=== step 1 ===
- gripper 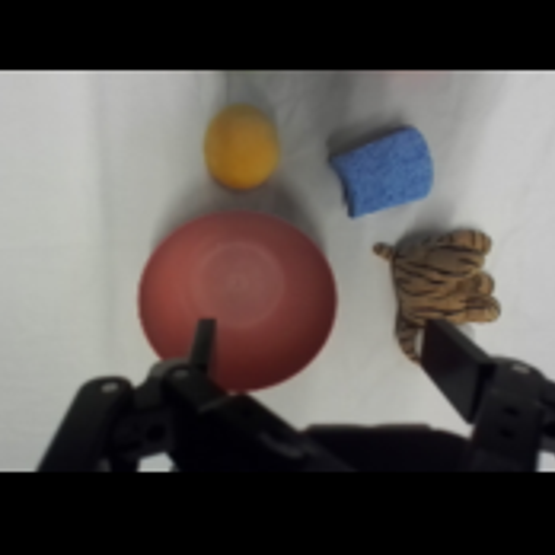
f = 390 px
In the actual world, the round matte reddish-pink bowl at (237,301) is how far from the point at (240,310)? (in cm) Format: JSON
{"result_cm": 1.1}
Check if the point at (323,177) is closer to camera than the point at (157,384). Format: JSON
{"result": false}
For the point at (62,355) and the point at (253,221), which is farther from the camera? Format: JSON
{"result": "point at (62,355)"}
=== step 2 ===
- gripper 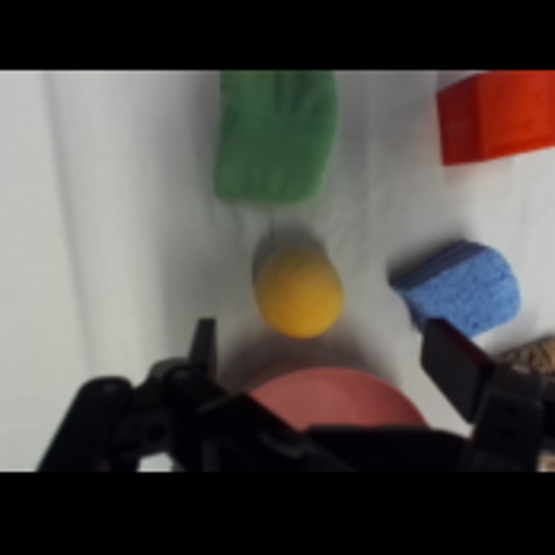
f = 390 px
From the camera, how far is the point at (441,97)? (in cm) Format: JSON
{"result_cm": 29.7}
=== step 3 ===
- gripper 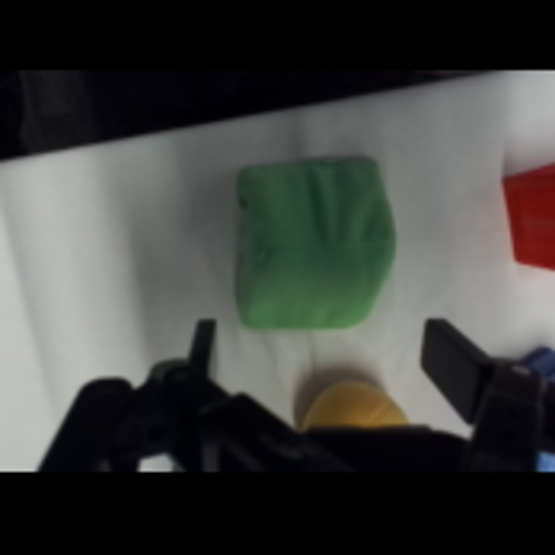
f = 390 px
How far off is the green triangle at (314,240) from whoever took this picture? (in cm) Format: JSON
{"result_cm": 19.4}
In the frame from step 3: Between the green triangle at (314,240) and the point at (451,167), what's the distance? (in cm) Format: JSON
{"result_cm": 11.0}
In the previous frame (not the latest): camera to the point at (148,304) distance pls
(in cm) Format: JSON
{"result_cm": 31.2}
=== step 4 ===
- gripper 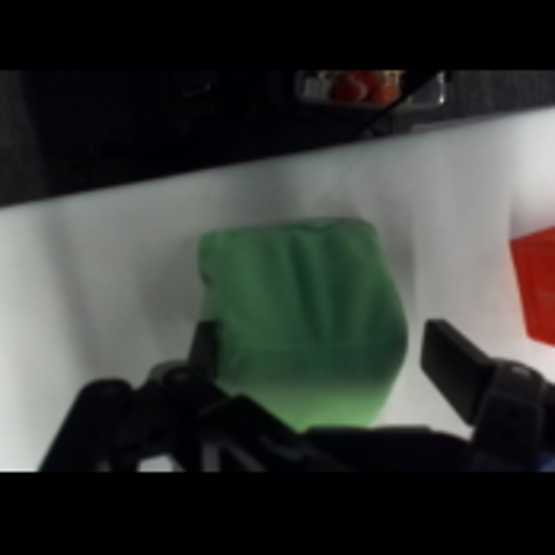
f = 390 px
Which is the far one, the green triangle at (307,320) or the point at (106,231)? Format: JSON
{"result": "point at (106,231)"}
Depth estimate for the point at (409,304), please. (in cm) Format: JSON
{"result_cm": 19.7}
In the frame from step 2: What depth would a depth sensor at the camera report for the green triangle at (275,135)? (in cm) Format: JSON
{"result_cm": 25.8}
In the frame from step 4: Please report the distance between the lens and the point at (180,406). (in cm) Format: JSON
{"result_cm": 9.6}
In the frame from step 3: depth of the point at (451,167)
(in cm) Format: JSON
{"result_cm": 24.1}
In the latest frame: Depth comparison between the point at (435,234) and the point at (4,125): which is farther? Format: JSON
{"result": "point at (4,125)"}
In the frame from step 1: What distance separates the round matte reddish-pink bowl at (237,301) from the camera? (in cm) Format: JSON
{"result_cm": 39.8}
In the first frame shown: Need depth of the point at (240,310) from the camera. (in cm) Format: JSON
{"result_cm": 40.1}
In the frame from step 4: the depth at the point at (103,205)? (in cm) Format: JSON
{"result_cm": 16.0}
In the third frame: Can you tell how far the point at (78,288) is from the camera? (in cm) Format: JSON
{"result_cm": 22.2}
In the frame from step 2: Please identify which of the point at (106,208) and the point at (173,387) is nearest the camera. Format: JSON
{"result": "point at (173,387)"}
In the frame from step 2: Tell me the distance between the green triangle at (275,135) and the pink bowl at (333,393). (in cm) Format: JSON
{"result_cm": 21.9}
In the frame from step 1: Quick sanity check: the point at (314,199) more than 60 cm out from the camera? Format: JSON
{"result": false}
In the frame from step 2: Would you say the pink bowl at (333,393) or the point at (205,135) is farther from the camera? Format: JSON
{"result": "pink bowl at (333,393)"}
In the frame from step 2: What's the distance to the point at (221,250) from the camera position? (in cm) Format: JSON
{"result_cm": 30.9}
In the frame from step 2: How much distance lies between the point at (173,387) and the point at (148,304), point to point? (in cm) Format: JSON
{"result_cm": 22.6}
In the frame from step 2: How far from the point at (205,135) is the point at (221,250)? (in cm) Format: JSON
{"result_cm": 8.9}
